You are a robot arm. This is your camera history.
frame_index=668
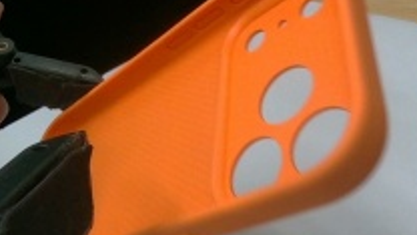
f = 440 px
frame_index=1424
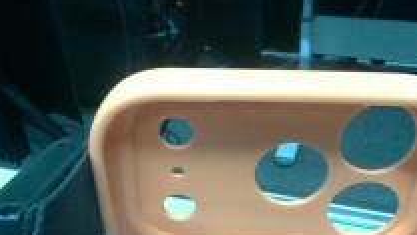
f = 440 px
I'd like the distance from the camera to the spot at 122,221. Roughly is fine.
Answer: approximately 9 centimeters
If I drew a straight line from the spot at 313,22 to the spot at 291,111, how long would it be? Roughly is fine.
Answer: approximately 159 centimeters
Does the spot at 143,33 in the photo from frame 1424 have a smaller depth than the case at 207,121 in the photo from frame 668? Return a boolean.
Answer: false
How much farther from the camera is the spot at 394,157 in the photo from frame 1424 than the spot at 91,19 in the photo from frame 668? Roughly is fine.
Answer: 46 centimeters
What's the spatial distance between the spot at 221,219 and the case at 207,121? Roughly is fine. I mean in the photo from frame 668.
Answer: approximately 4 centimeters
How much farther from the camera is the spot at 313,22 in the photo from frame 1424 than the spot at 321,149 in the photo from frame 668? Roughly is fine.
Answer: 128 centimeters
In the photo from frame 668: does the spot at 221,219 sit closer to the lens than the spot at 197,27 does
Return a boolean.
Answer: true
